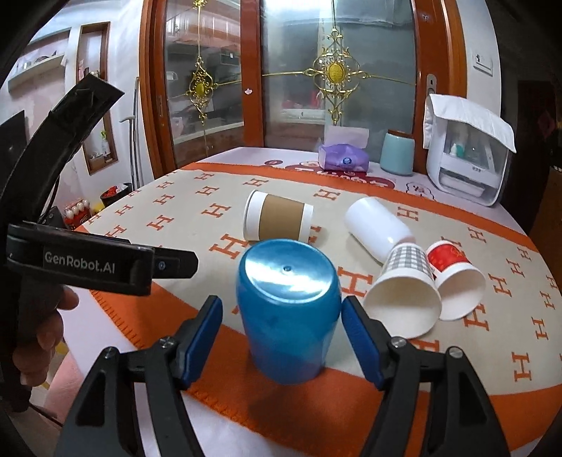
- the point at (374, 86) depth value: 0.561 metres
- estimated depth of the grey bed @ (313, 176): not found
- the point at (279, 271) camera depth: 0.114 metres
